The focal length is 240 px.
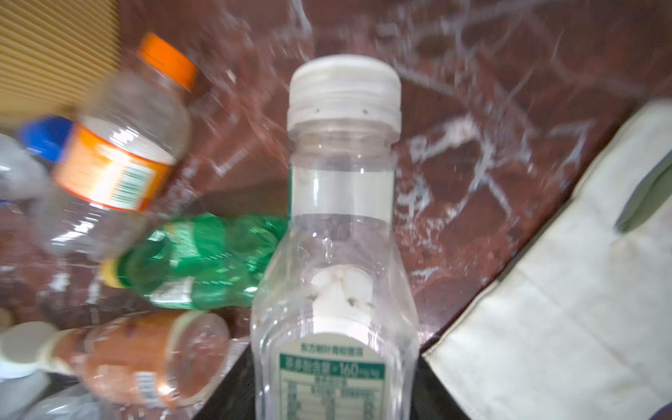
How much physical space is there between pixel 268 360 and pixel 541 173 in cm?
21.2

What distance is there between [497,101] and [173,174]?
267 mm

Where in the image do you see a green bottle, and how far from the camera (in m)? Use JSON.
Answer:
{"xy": [203, 261], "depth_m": 0.173}

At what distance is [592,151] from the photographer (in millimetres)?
166

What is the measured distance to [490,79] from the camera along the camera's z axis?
0.173 meters

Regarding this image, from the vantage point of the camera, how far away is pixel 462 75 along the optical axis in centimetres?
17.5

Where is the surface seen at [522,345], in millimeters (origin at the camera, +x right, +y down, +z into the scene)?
(143, 92, 173)

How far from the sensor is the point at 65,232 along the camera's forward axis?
163 mm

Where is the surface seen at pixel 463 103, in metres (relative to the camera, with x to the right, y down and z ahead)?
(0.101, -0.075, 0.176)

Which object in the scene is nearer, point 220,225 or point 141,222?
point 220,225

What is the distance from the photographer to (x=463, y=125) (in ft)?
0.580

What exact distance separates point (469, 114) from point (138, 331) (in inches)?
11.01

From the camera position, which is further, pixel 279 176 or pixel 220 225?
pixel 279 176

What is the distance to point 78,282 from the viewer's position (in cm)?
23.0

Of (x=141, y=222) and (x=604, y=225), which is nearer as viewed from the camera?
(x=604, y=225)

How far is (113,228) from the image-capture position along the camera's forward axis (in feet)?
0.571

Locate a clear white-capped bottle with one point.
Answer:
[341,236]

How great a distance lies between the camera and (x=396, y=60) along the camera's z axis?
0.181 meters

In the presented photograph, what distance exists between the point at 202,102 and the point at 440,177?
0.205 meters
